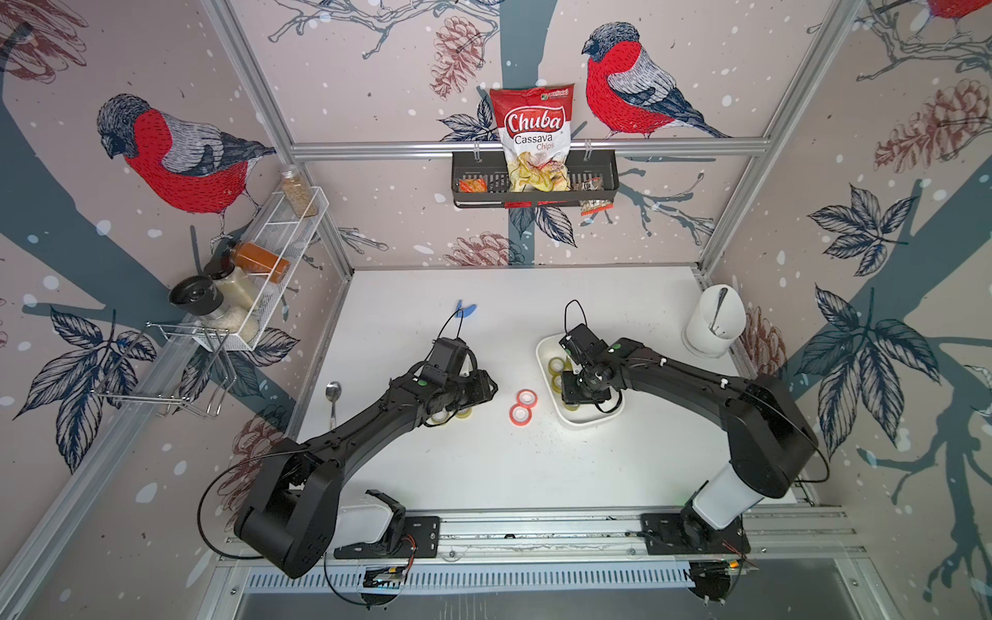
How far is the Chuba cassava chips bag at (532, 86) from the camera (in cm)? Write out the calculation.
Opposite edges: (490, 89), (573, 83)
Real size ≈ 18.2 cm
Apparent size = √((573 − 490)² + (89 − 83)²) = 83 px
Focal length ≈ 380 px
Depth = focal length × real size / apparent size = 380 × 18.2 / 83 = 83.3 cm
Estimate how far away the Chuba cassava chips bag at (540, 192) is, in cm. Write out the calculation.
Opposite edges: (512, 192), (569, 191)
Real size ≈ 13.6 cm
Apparent size = √((569 − 512)² + (192 − 191)²) = 57 px
Depth = focal length × real size / apparent size = 380 × 13.6 / 57 = 90.7 cm
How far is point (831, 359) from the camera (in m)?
0.797
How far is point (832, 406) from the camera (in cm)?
79.5
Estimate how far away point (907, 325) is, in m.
0.646
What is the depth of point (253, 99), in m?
0.827
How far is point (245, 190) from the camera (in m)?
0.823
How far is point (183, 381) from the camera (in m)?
0.664
